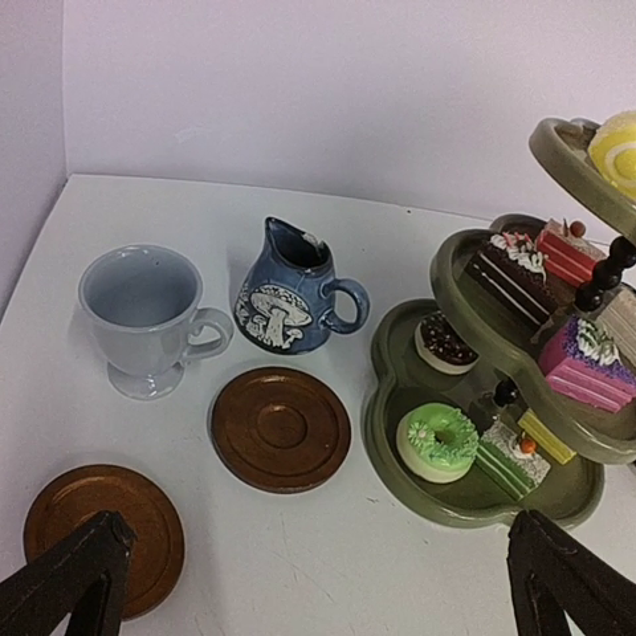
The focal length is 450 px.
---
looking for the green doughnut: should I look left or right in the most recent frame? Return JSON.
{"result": "right"}

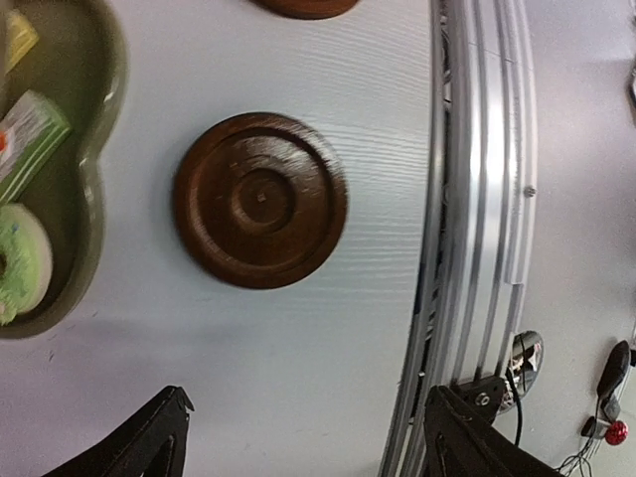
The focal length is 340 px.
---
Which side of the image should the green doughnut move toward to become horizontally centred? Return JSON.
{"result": "right"}

